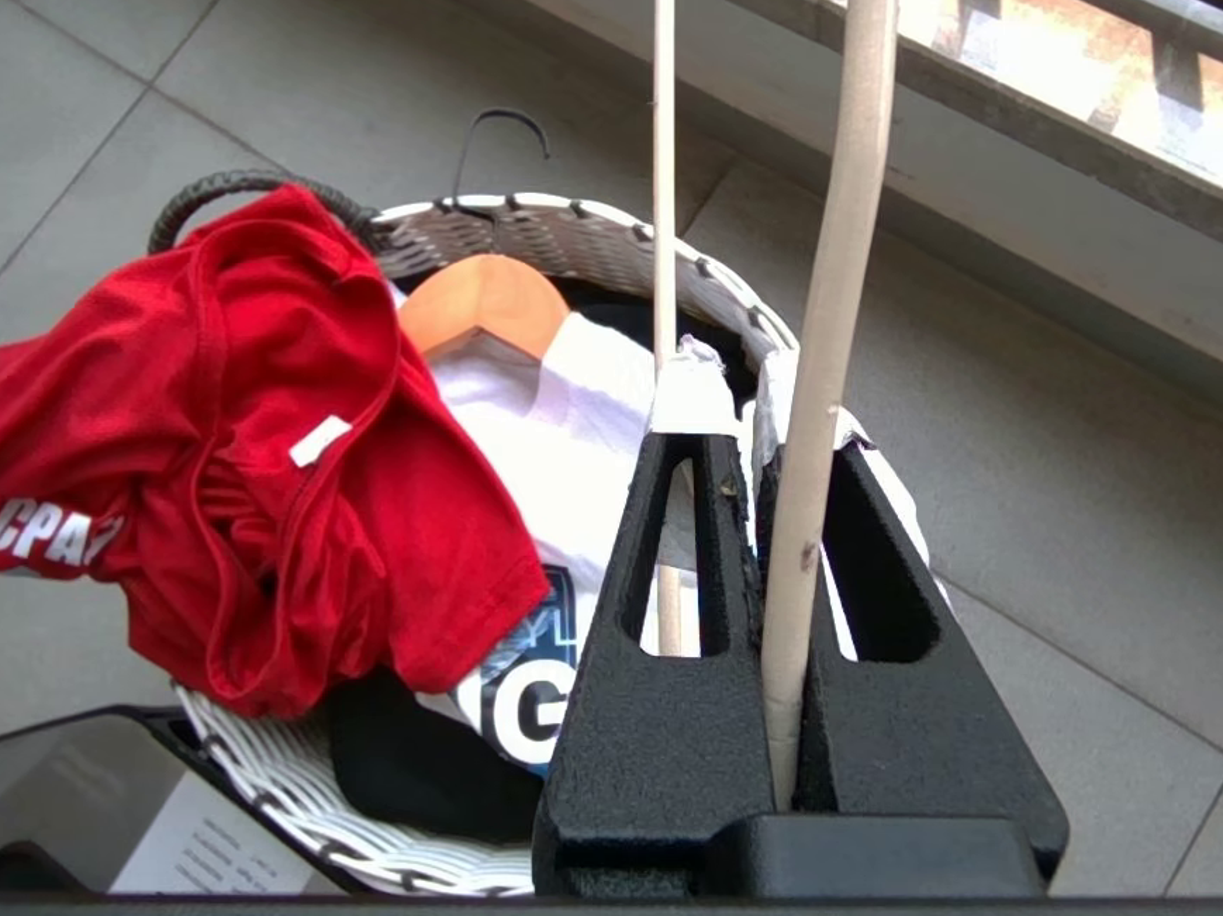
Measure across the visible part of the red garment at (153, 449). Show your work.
Real size: about 21.4 cm
Edges: (72, 309), (303, 710)
Apparent size = sqrt((303 - 72)^2 + (710 - 309)^2) = 463 px
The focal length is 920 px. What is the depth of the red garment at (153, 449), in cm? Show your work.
Depth = focal length * real size / apparent size = 920 * 21.4 / 463 = 42.5 cm
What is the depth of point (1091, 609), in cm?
71.3
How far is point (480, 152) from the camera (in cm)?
89.2
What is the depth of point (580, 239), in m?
0.498
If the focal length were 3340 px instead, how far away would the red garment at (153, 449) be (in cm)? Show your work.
Depth = focal length * real size / apparent size = 3340 * 21.4 / 463 = 154.4 cm
